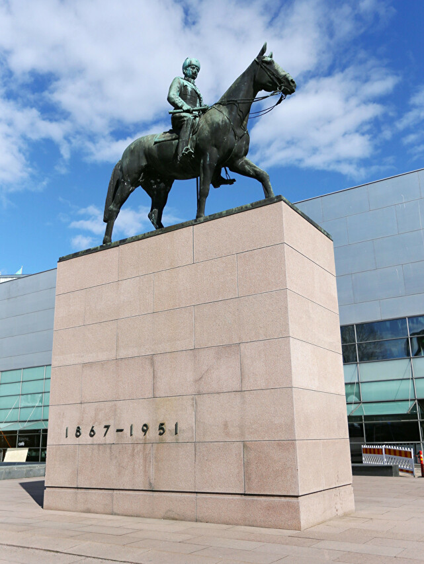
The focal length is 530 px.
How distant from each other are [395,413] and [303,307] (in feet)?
68.2

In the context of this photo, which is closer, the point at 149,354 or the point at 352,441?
the point at 149,354

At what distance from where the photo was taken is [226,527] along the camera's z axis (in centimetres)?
918

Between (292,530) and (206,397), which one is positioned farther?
(206,397)

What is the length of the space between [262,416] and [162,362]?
8.57 ft

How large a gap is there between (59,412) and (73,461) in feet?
4.06

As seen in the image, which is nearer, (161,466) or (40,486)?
(161,466)

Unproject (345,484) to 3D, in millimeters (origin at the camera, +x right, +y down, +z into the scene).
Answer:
(2758, 4191, 10875)

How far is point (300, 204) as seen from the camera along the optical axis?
3391 cm

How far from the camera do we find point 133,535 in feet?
28.3

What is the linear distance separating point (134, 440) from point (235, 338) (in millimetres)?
3172

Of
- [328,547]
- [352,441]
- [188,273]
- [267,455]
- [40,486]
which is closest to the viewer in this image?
[328,547]

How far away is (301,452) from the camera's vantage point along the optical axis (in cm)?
934

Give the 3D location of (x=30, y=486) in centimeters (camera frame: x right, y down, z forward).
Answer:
(-654, 735, 1895)

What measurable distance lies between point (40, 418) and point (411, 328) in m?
28.7

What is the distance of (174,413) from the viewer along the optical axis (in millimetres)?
10742

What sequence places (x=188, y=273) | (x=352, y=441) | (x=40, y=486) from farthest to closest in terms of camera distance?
(x=352, y=441)
(x=40, y=486)
(x=188, y=273)

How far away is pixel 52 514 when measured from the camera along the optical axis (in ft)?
37.5

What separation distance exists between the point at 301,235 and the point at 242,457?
462cm

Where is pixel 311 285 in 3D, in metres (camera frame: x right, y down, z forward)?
(2.08, 0.07, 11.07)

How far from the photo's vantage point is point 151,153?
13203mm

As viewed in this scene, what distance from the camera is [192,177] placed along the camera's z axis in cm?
1321

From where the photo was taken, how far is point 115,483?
1120 centimetres
